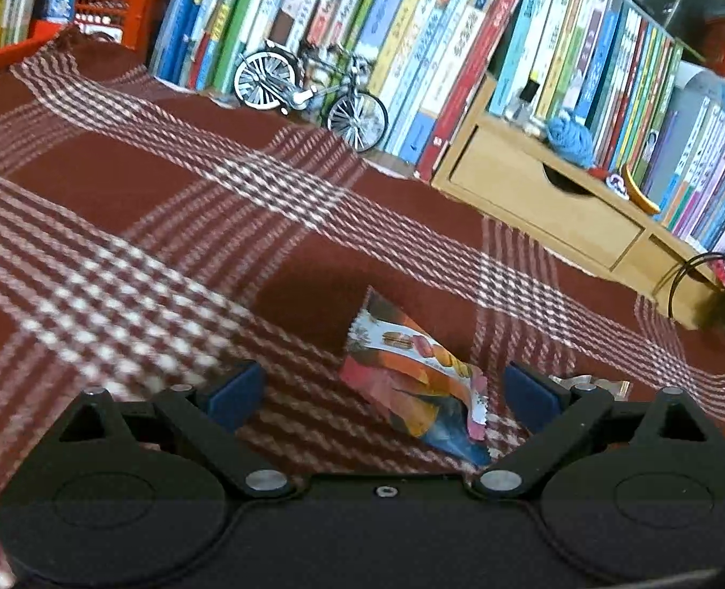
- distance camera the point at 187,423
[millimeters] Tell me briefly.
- Roughly 77mm.
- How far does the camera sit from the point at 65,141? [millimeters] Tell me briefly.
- It's 216mm away.
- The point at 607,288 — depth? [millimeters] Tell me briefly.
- That's 368mm.
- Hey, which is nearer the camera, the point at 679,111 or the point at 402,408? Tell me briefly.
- The point at 402,408 is nearer the lens.
